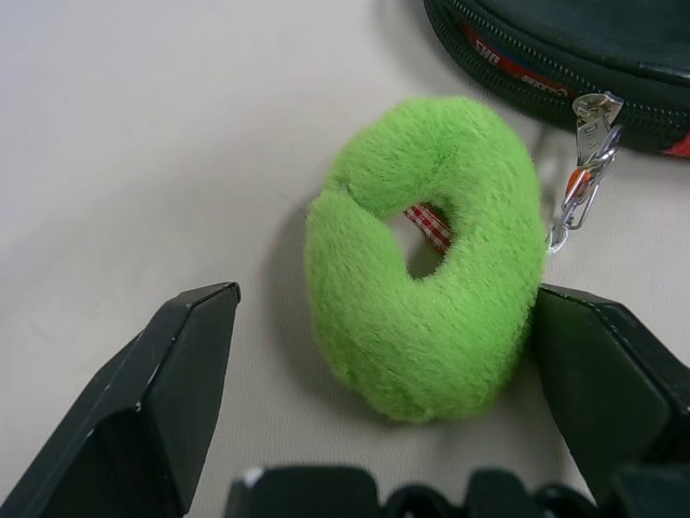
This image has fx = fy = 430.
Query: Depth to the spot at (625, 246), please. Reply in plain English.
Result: It's about 0.111 m away.
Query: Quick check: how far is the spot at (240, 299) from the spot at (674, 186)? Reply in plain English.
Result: Best guess: 0.123 m.
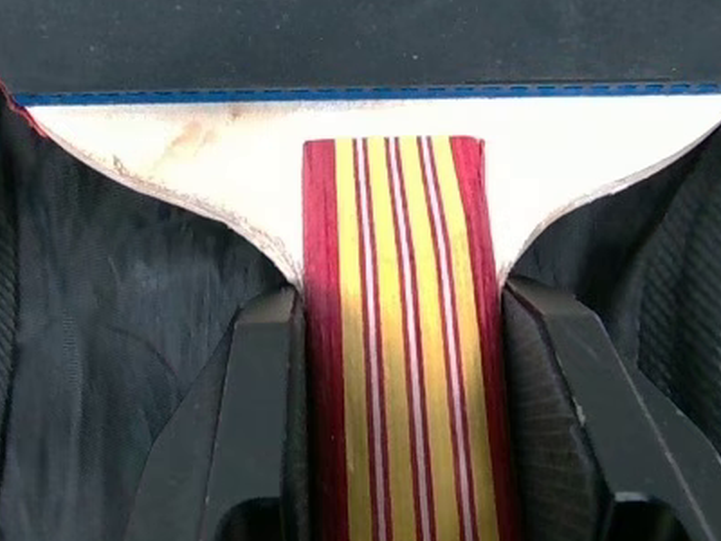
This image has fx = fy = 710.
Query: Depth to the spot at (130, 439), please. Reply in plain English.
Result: It's about 0.110 m away.
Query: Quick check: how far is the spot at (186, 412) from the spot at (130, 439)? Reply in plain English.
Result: Best guess: 0.049 m.
